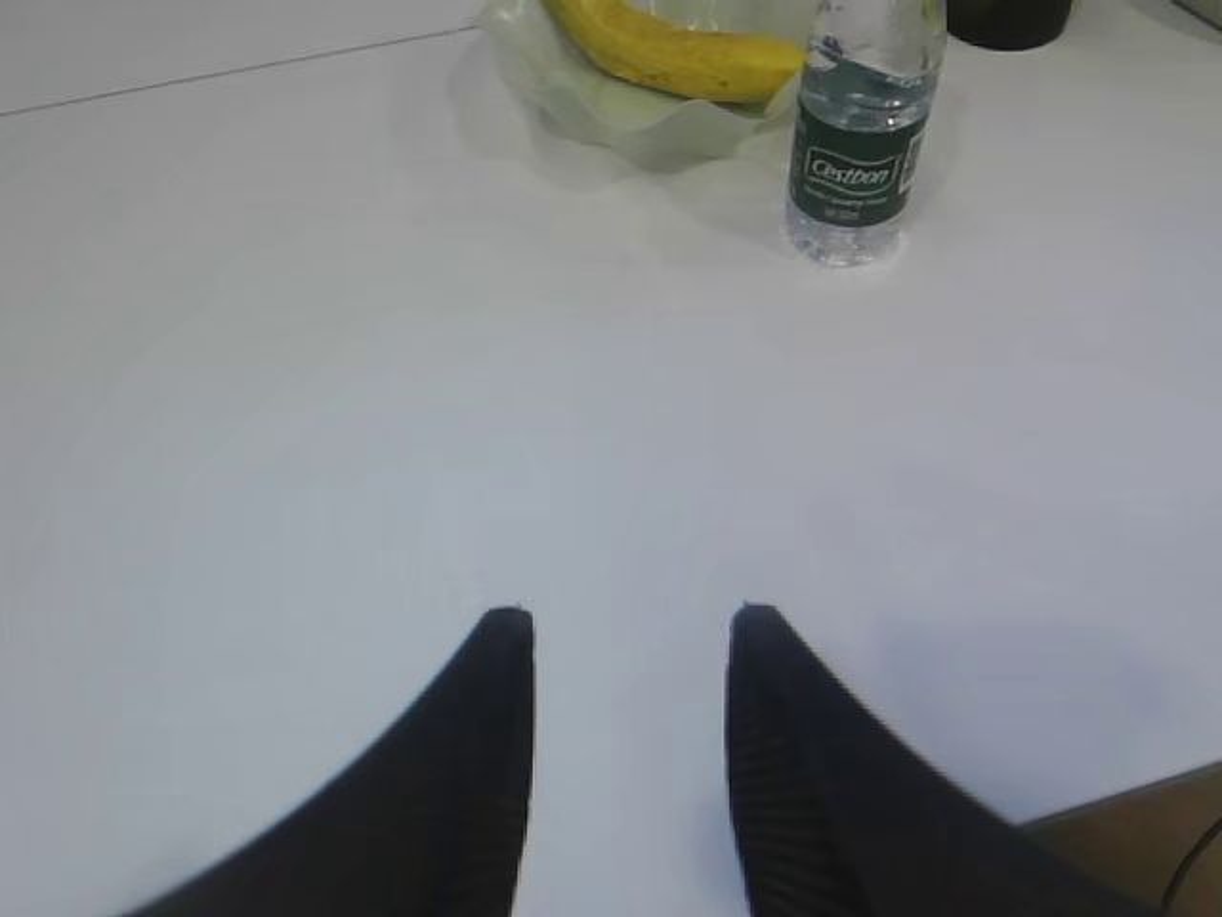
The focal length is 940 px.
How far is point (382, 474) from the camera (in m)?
0.418
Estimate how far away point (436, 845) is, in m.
0.070
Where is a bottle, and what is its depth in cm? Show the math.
Position in the image: (875, 48)
Endpoints: (798, 115), (920, 139)
Size in pixels = sqrt((920 - 798)**2 + (139 - 115)**2) = 124 px
True size ~ 5.6 cm
Distance = focal length * true size / size in pixels = 940 * 5.6 / 124 = 42.5 cm
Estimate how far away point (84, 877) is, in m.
0.320
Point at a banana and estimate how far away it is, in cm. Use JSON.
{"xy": [631, 42], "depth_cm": 57.6}
